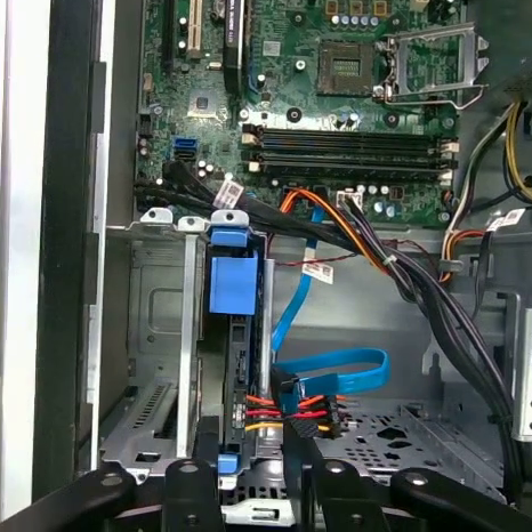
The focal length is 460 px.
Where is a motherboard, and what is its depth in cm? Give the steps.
Pixel: (279, 87)
Opposite edges: (140, 91), (458, 107)
Size in pixels = √((458 − 140)² + (107 − 91)²) = 318 px
Real size ≈ 24.4 cm
Depth = focal length × real size / size in pixels = 460 × 24.4 / 318 = 35.3 cm
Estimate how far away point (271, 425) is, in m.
0.210
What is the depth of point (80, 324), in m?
0.198
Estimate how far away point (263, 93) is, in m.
0.347
